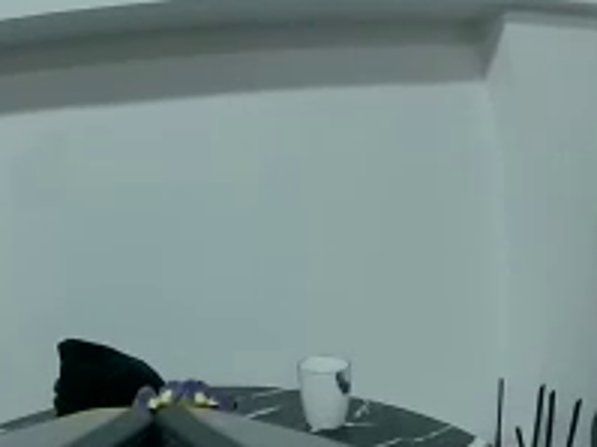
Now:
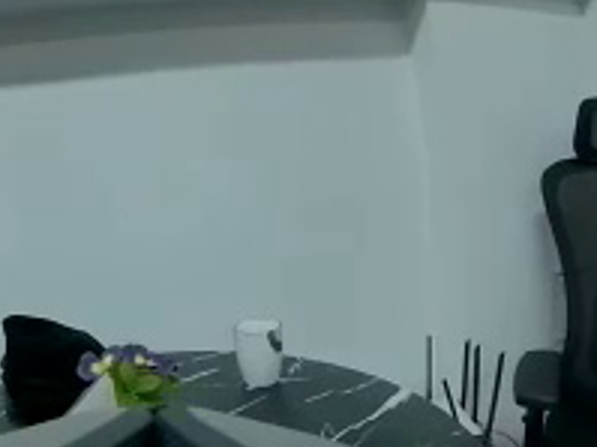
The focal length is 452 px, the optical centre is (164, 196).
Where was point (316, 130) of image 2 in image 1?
[388, 158]
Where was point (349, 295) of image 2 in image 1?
[419, 334]
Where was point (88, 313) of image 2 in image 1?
[146, 345]
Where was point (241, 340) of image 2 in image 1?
[305, 378]
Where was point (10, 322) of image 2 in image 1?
[65, 346]
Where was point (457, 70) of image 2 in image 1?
[536, 96]
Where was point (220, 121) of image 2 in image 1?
[288, 148]
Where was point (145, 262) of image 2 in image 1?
[206, 292]
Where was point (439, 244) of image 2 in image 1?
[515, 282]
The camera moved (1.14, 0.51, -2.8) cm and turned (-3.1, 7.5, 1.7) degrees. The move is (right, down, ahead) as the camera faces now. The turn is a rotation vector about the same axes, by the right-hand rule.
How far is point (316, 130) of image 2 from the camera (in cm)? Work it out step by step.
Same point in image 1: (388, 158)
Lens distortion: too large to triangulate
Depth ≈ 103.7 cm
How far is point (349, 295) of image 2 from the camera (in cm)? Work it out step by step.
Same point in image 1: (419, 334)
Lens distortion: too large to triangulate
Depth ≈ 104.7 cm
